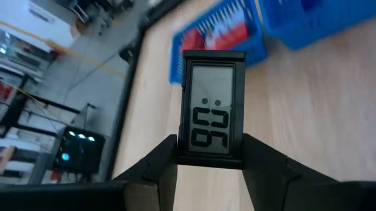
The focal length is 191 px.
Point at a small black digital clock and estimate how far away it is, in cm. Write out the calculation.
Pixel: (212, 108)
Edges: (209, 166), (212, 50)
Size in pixels = √((212 − 209)² + (166 − 50)²) = 116 px
Actual size ≈ 5.8 cm
Distance = focal length × actual size ÷ size in pixels = 191 × 5.8 ÷ 116 = 9.5 cm
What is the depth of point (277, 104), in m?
0.23
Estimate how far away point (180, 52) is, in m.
0.32
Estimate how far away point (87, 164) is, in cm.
205.7
